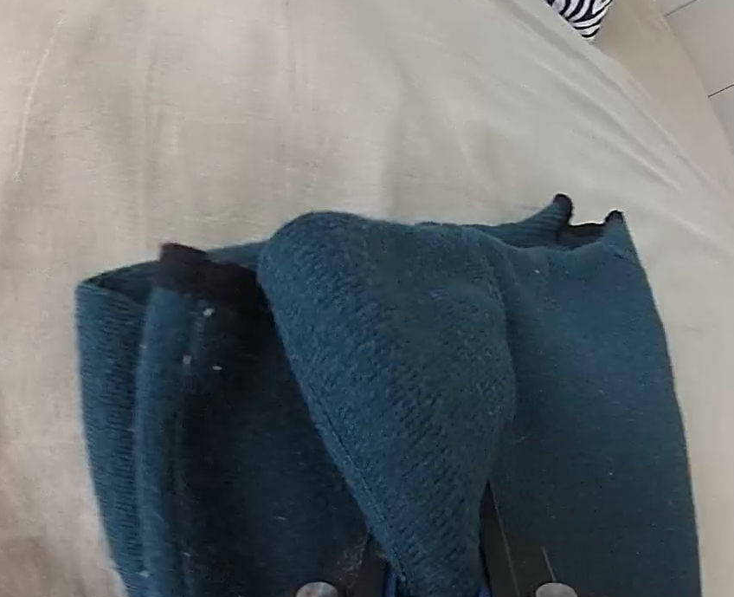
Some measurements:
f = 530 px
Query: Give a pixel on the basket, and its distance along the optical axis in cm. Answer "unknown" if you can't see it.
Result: unknown
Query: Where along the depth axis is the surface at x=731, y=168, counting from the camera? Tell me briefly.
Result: Looks like 87.0 cm.
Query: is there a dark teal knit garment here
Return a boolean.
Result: true
